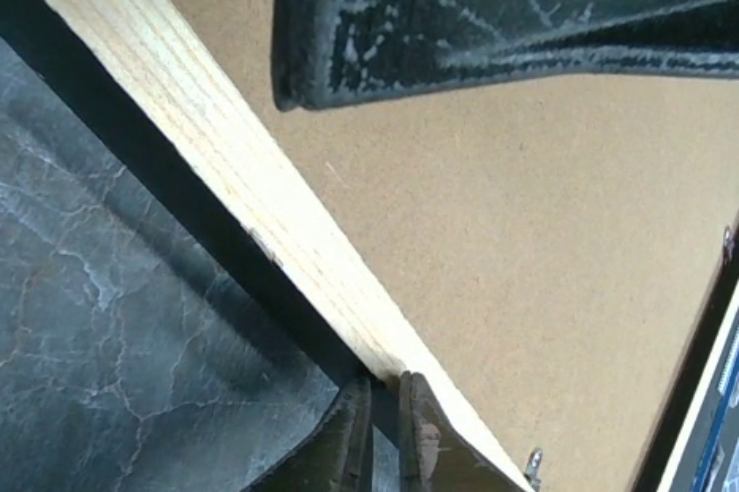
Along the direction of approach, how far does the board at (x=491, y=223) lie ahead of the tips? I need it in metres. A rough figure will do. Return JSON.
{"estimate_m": 0.05}

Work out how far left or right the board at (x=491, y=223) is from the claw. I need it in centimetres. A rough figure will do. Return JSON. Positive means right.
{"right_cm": 3}

